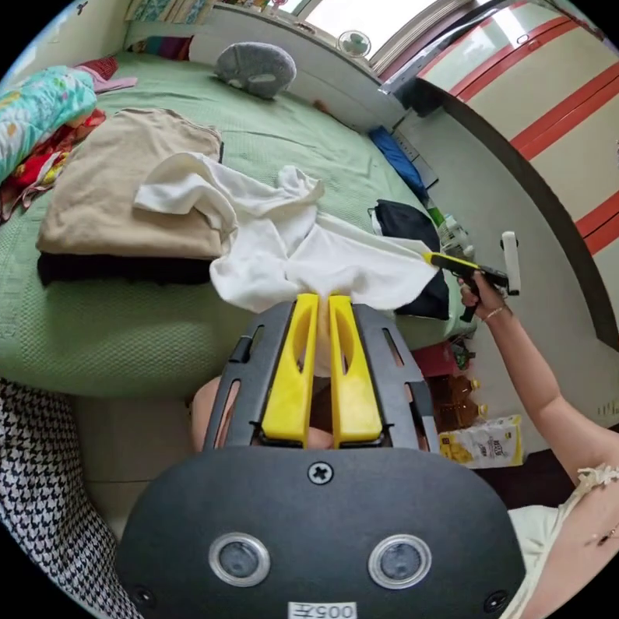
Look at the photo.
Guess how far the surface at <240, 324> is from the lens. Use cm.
It's roughly 42.6 centimetres from the lens.

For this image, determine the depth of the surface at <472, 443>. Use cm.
116.5 centimetres.

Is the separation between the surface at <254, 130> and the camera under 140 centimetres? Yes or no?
Yes.

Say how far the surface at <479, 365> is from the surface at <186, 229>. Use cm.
roughly 187.8 centimetres

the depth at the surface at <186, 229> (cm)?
That's 33.1 centimetres.

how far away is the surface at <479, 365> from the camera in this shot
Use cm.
Maybe 131.7 centimetres.

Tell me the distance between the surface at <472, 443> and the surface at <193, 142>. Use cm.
Approximately 219.0 centimetres.

